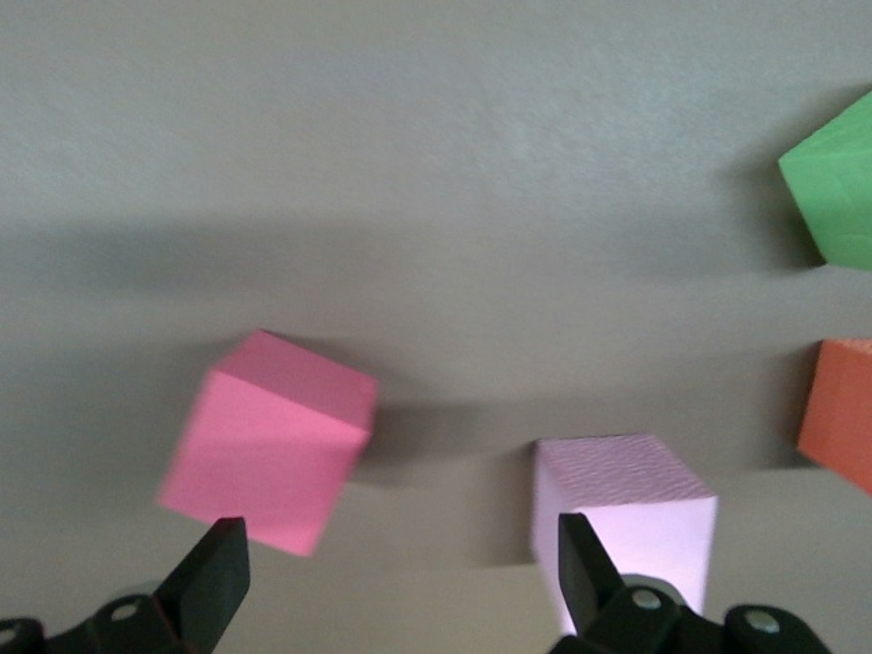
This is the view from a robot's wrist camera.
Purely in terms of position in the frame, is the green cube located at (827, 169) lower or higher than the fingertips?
The green cube located at (827, 169) is higher in the frame.

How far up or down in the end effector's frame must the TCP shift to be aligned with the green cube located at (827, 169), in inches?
In the tool frame, the vertical correction needed to align with the green cube located at (827, 169) is 4.7 inches up.

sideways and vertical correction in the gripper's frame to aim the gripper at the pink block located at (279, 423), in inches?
It's 1.8 inches to the left and 0.9 inches up in the gripper's frame.

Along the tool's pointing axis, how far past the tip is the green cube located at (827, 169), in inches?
It's 2.5 inches.

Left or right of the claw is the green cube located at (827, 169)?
It's right for the green cube located at (827, 169).

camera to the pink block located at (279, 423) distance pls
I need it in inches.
Somewhere near 7.5 inches.

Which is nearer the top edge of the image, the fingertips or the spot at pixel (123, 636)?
The fingertips are nearer the top of the image than the spot at pixel (123, 636).

